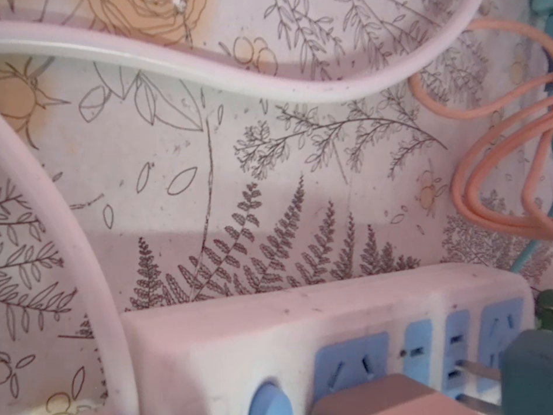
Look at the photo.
Input: What is the depth value of the spot at <201, 322>?
Output: The camera is 10.4cm from the spot at <201, 322>.
Input: Compute the norm of the vector from the spot at <359, 2> to the spot at <345, 122>.
Output: Close to 4.4cm.
Input: Which is closest to the camera between the spot at <359, 2> and the spot at <507, 328>?
Output: The spot at <359, 2> is nearer the lens.
Input: Let me know the depth of the spot at <133, 267>.
Output: I'd estimate 11.1cm.
Input: Checking: how far is the spot at <507, 328> from the spot at <133, 267>?
Output: I'd say 16.3cm.
